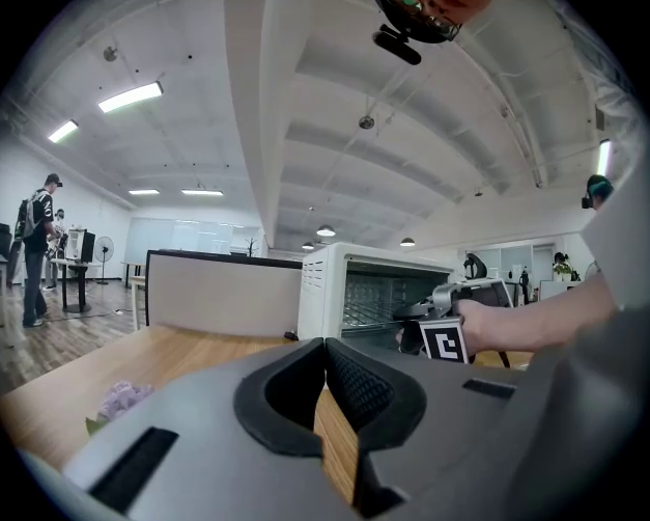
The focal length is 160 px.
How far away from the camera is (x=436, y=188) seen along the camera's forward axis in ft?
12.219

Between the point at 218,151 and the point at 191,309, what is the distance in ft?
13.826

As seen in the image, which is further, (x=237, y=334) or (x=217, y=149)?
(x=217, y=149)

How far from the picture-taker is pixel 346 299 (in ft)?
1.683

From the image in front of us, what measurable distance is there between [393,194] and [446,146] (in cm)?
211.5

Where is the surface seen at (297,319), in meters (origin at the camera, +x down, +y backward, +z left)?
(0.194, -0.494, 0.092)

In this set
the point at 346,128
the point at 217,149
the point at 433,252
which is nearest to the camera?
the point at 346,128

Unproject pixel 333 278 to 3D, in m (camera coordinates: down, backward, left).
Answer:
(0.028, -0.239, -0.013)

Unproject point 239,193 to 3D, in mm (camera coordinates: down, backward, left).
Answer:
(-2164, -4453, 2722)

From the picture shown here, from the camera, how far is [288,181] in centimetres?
395.8

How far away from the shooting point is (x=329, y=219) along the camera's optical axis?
584.8cm

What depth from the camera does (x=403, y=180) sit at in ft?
12.076

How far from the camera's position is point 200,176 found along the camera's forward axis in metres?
3.609

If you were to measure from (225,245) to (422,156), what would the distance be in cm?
572.5

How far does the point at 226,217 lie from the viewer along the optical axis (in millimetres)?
4295

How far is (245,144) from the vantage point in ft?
3.973

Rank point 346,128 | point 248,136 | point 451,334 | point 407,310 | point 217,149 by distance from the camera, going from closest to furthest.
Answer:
point 451,334 → point 407,310 → point 248,136 → point 346,128 → point 217,149

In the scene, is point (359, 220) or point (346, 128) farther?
point (359, 220)

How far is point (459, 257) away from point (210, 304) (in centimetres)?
655.4

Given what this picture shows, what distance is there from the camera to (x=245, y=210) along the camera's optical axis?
15.268 feet

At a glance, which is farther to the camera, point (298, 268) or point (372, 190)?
point (372, 190)

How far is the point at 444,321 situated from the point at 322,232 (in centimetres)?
415.5

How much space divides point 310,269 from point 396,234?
678.7 centimetres
